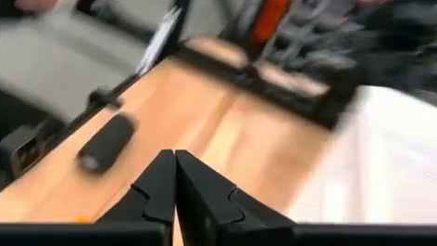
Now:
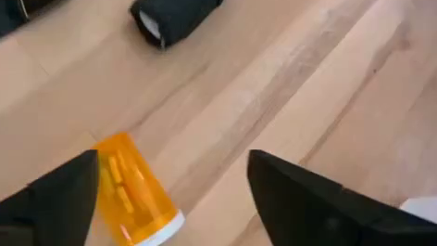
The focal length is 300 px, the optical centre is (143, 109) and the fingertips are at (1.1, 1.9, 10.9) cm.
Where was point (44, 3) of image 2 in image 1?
[27, 165]
